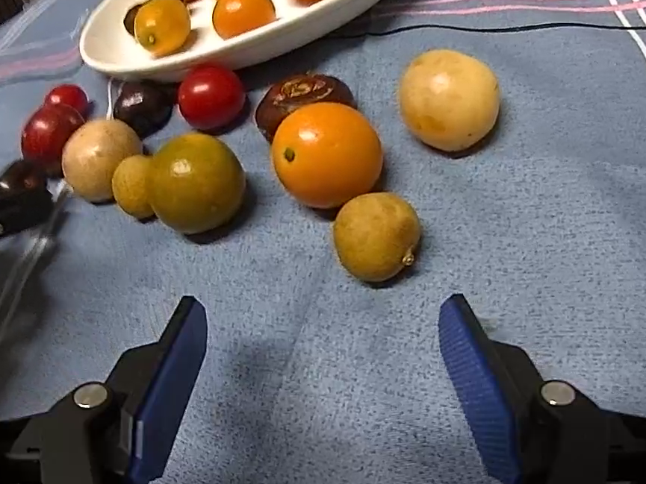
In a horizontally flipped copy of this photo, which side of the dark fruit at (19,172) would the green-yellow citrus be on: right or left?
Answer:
Left
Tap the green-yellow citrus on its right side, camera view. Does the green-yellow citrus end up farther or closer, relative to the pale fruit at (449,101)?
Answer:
Farther
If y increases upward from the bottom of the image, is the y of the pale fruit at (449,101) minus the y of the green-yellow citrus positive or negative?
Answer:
Positive
